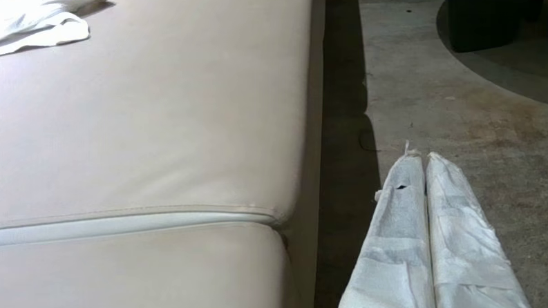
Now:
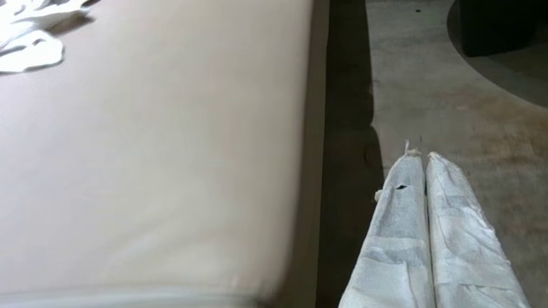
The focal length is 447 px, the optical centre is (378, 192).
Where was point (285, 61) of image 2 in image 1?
[289, 38]
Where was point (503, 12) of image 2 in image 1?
[488, 10]
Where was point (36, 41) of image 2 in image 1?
[64, 20]
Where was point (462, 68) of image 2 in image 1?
[451, 63]
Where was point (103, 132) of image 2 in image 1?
[130, 93]
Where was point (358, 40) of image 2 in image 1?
[353, 37]
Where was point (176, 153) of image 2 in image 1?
[196, 110]
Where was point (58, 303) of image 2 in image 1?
[101, 223]
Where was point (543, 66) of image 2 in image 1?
[526, 61]
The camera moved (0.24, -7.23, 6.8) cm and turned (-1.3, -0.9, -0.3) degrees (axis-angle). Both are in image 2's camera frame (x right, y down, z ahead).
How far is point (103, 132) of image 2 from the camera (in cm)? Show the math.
Match in image 1: (130, 93)
Lens distortion: small
Corrected for the turn = (130, 93) rotated by (1.3, 0.9, 0.3) degrees = (138, 82)
Disparity in y = 82 - 132 = -50 px
Pixels from centre = 82 - 192 = -110 px
Depth = (focal length * move down - pixels from centre * move ahead) / disparity = (447 * (-7.23) - (-110) * 6.8) / (-50) = (-3231.81 - (-748)) / (-50) = -2483.81 / (-50) = 49.7 cm
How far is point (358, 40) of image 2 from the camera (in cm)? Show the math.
Match in image 1: (353, 37)
Lens distortion: small
Corrected for the turn = (353, 37) rotated by (1.3, 0.9, 0.3) degrees = (361, 26)
Disparity in y = 26 - 40 = -14 px
Pixels from centre = 26 - 192 = -166 px
Depth = (focal length * move down - pixels from centre * move ahead) / disparity = (447 * (-7.23) - (-166) * 6.8) / (-14) = (-3231.81 - (-1128.8)) / (-14) = -2103.01 / (-14) = 150.2 cm
